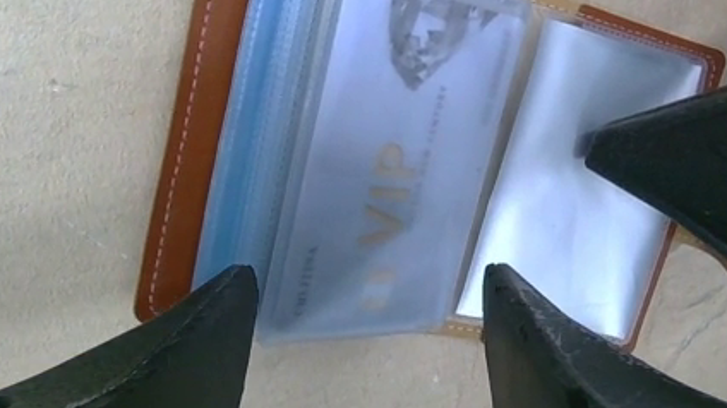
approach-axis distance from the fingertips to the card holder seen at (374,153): 32 mm.
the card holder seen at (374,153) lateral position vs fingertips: Right: 1 mm.
